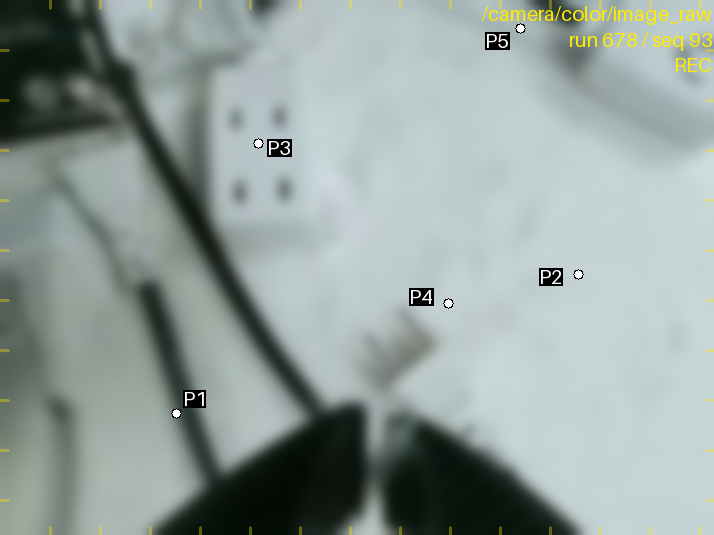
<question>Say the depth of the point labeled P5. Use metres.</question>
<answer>0.249 meters</answer>
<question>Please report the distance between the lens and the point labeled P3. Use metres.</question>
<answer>0.218 meters</answer>
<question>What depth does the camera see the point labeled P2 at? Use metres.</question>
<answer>0.232 meters</answer>
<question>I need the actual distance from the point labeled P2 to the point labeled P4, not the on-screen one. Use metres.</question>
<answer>0.041 meters</answer>
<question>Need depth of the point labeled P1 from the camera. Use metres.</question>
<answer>0.217 meters</answer>
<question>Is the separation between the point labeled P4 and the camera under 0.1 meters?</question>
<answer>no</answer>
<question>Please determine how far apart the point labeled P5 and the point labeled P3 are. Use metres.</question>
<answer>0.094 meters</answer>
